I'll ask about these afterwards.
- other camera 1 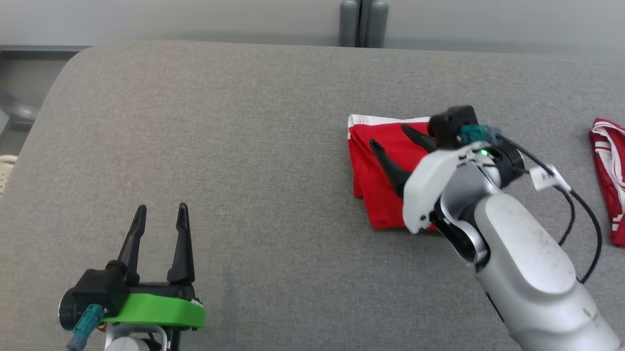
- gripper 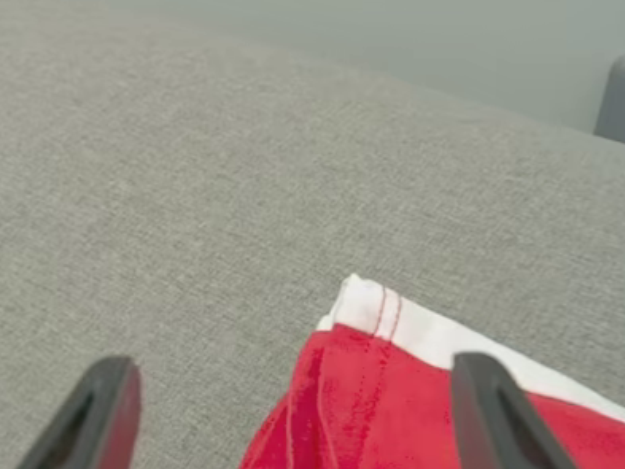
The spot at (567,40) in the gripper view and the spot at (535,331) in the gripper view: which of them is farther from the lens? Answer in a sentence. Of the spot at (567,40) in the gripper view and the spot at (535,331) in the gripper view, the one sitting further away is the spot at (567,40) in the gripper view.
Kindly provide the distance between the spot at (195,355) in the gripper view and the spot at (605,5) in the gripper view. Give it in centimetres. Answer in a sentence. The spot at (605,5) in the gripper view lies at a distance from the spot at (195,355) in the gripper view of about 49.0 cm.
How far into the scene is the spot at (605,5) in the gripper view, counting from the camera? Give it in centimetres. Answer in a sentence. Along the camera's viewing axis, the spot at (605,5) in the gripper view is 62.8 cm out.
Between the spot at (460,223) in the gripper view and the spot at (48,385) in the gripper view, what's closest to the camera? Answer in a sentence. When the spot at (460,223) in the gripper view and the spot at (48,385) in the gripper view are compared by distance to the camera, the closer is the spot at (48,385) in the gripper view.
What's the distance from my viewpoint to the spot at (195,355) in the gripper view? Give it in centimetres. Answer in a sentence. By my estimate, the spot at (195,355) in the gripper view is 27.4 cm from the camera.
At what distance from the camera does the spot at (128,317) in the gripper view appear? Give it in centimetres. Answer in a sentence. By my estimate, the spot at (128,317) in the gripper view is 28.9 cm from the camera.
